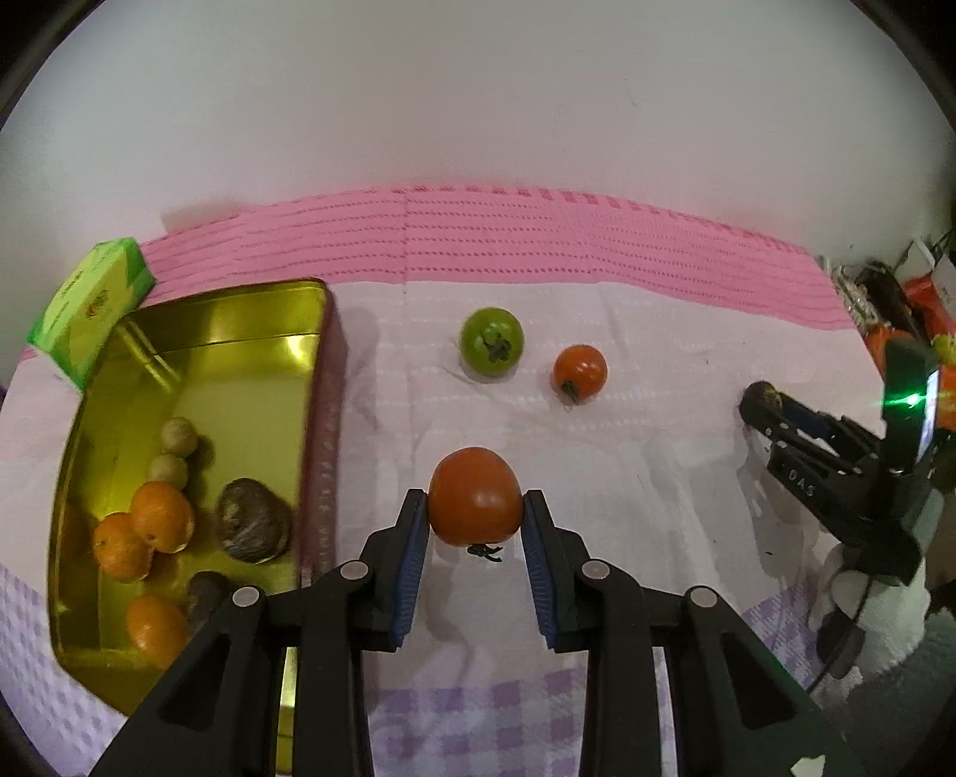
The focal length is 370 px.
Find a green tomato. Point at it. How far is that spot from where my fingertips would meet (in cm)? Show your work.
Where the fingertips would meet: pixel (475, 501), depth ≈ 13.1 cm
Green tomato: pixel (493, 338), depth ≈ 19.3 cm
Ahead = object depth − fingertip depth = 19.3 − 13.1 = 6.2 cm
Right of the fingertips ≈ 0.9 cm
Down from the fingertips ≈ -7.0 cm
Straight-line distance = √(ahead² + right² + down²) = √(6.2² + 0.9² + (-7.0)²) = 9.4 cm
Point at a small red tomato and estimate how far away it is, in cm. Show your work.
Pixel: (579, 376)
Opposite edges: (558, 356), (602, 387)
Span in pixels = √((602 − 558)² + (387 − 356)²) = 54 px
Real span ≈ 3.1 cm
Depth = focal length × real span ÷ span in pixels = 370 × 3.1 ÷ 54 = 21.2 cm
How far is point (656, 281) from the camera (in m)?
0.285
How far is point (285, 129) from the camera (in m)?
0.239
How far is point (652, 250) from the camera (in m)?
0.308
